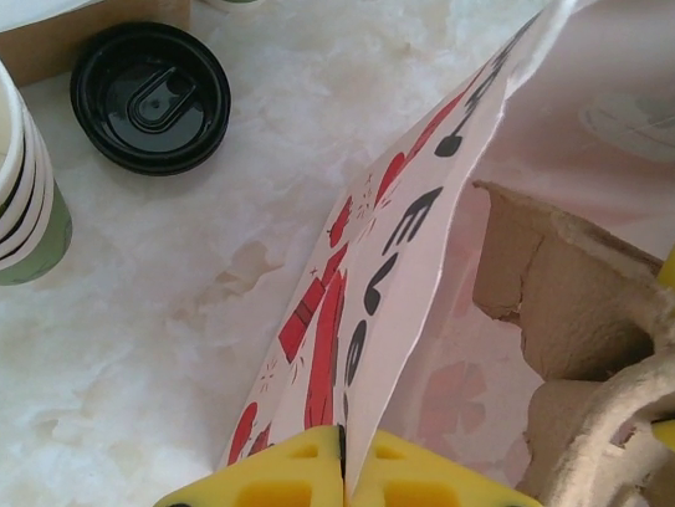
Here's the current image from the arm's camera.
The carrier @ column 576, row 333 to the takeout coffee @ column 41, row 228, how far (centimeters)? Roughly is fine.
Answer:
21 centimeters
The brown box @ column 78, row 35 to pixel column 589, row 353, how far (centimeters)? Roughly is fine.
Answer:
31 centimeters
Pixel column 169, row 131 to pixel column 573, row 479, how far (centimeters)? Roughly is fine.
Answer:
29 centimeters
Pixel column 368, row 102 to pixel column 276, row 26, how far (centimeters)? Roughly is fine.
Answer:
9 centimeters
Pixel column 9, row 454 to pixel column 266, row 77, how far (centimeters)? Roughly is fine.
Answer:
29 centimeters
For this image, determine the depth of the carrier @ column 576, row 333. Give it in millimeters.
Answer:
133 millimeters
